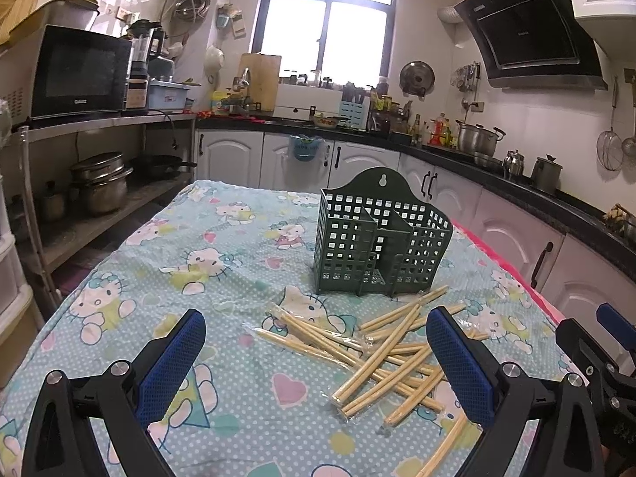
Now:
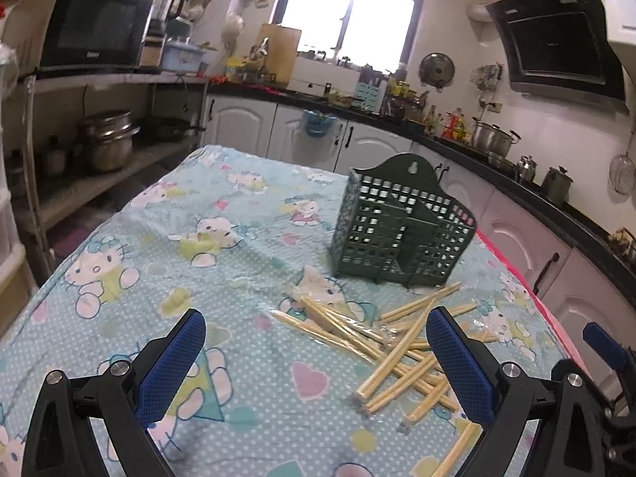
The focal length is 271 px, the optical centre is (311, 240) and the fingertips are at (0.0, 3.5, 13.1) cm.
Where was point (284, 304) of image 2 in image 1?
[266, 322]
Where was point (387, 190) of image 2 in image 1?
[360, 205]
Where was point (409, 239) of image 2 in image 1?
[388, 250]
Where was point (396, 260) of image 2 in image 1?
[378, 271]
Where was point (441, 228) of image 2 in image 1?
[420, 235]
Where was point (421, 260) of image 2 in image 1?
[401, 268]
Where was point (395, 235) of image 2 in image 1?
[371, 247]
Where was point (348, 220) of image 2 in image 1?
[322, 239]
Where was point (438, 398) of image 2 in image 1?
[420, 400]
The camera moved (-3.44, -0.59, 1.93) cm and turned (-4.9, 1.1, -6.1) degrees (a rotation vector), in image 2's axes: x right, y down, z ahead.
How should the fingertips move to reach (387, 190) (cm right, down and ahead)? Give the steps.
Same point in image 1: (360, 205)
Lens distortion: too large to triangulate
Estimated depth ≈ 35.3 cm
Right of the camera ≈ 10.3 cm
Down from the camera ≈ -6.8 cm
Offset = (right, down, depth) − fingertips = (10.3, -6.8, 35.3) − (0.0, 3.5, 13.1) = (10.3, -10.3, 22.2) cm
Would the fingertips close on that exact spot? no
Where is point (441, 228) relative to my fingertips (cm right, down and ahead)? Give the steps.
Same point in image 1: (420, 235)
Lens distortion: too large to triangulate
Estimated depth ≈ 30.7 cm
Right of the camera ≈ 16.1 cm
Down from the camera ≈ -1.5 cm
Offset = (right, down, depth) − fingertips = (16.1, -1.5, 30.7) − (0.0, 3.5, 13.1) = (16.1, -5.0, 17.6) cm
Would the fingertips close on that exact spot? no
